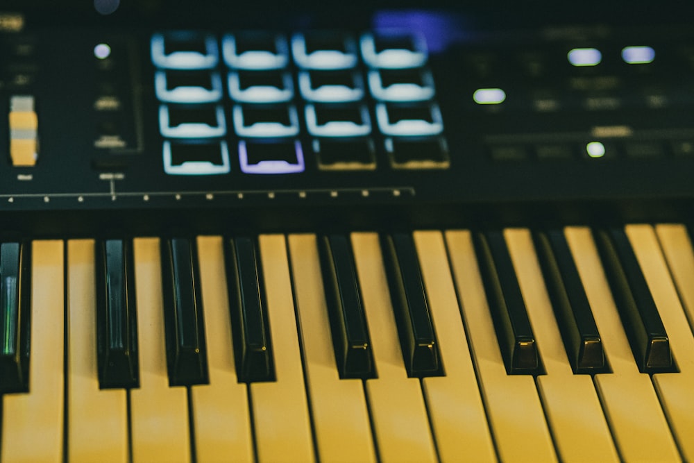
Question: how far away is the black key at 116,314 from the camera in this shot
Roughly is fine.
Answer: 0.53 m

Question: So how far away from us is the spot at pixel 332,307 in this picture? Roughly is fine.
Answer: 0.55 m

Question: distance the spot at pixel 359,318 and the black key at 116,314
Roughly is fine.
Answer: 0.10 m

Question: Is the spot at pixel 359,318 more distant from the camera than 0.24 m?
Answer: yes

Question: Find the distance between the spot at pixel 227,375 and the camera. Roughly is fine.
Answer: 0.52 m

Question: What distance separates the spot at pixel 332,307 from the spot at pixel 227,375? Roughly is fine.
Answer: 0.05 m

